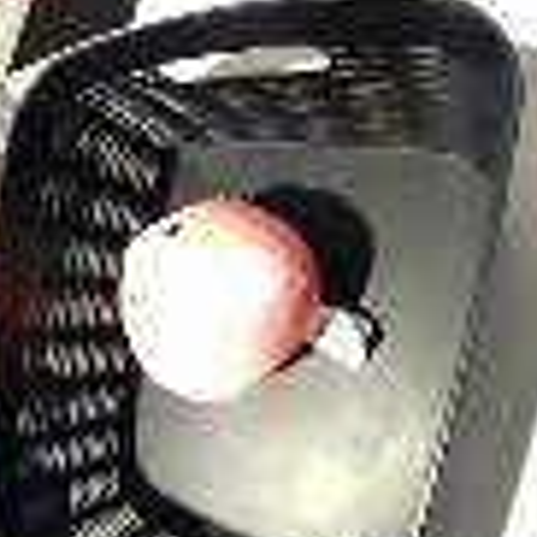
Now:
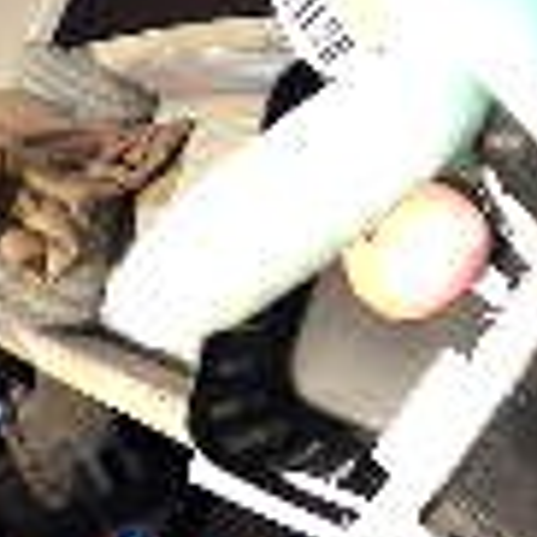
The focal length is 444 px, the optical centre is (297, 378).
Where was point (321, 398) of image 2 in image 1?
[167, 486]
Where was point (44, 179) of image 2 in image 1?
out of view
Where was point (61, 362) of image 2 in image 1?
out of view
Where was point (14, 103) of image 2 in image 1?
out of view
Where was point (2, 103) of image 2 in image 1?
out of view
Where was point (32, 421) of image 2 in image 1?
out of view
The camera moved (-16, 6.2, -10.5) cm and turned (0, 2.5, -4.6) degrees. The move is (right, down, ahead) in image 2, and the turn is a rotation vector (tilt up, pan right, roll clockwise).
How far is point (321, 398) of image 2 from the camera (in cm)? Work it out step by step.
Same point in image 1: (167, 486)
Lens distortion: small
With the camera's turn undone = (167, 486) rotated by (0, -2.5, 4.6) degrees = (137, 476)
Shift in x = 137 - 321 = -184 px
Pixels from centre = 137 - 297 = -160 px
Depth = (focal length * move right - pixels from centre * move ahead) / shift = (444 * (-16) - (-160) * (-10.5)) / (-184) = (-7104 - 1680) / (-184) = -8784 / (-184) = 47.7 cm
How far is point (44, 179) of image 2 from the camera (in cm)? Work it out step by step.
Same point in image 1: out of view, so can't triangulate
Depth ~ 78.2 cm
